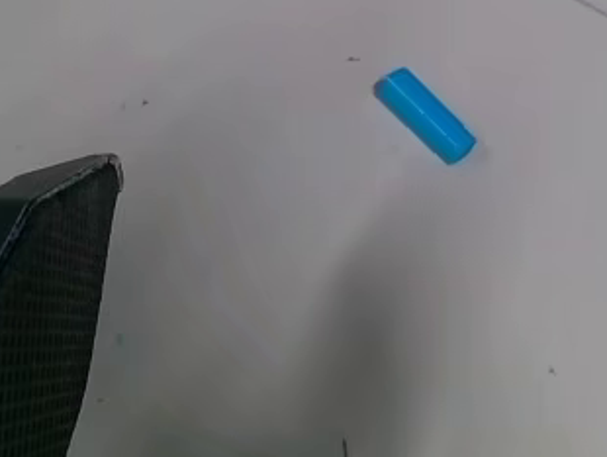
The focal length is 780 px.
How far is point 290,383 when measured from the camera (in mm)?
175

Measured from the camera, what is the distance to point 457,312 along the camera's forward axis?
19.6 cm

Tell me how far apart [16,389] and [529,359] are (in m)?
0.146

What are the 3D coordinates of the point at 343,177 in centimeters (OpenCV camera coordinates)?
(1.1, -1.4, 21.6)

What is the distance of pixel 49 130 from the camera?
0.199 meters

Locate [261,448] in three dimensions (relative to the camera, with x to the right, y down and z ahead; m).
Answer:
(-0.009, 0.045, 0.165)

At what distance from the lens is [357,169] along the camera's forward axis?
0.719ft

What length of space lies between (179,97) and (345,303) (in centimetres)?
7.7

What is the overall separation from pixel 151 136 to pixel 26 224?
5.41 inches

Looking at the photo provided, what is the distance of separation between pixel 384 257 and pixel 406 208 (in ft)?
0.062

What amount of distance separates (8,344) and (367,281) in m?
0.135

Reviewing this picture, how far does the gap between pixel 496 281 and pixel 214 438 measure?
85mm

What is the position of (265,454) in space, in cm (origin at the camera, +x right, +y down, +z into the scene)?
(-0.8, 4.6, 16.5)

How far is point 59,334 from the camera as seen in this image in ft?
0.262

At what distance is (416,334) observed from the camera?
19.0 cm

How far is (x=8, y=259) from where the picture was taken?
6.9 centimetres

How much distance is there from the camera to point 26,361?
72mm

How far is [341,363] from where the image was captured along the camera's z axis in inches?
7.14
